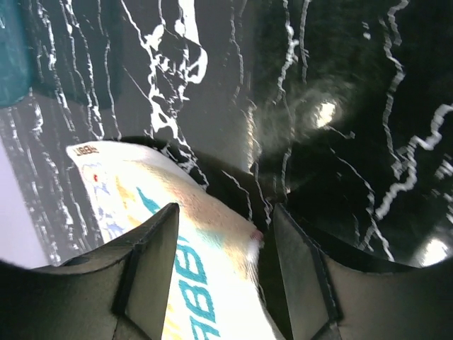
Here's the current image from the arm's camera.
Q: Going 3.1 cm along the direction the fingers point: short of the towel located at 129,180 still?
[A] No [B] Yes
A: B
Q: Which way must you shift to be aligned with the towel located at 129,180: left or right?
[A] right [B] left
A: B
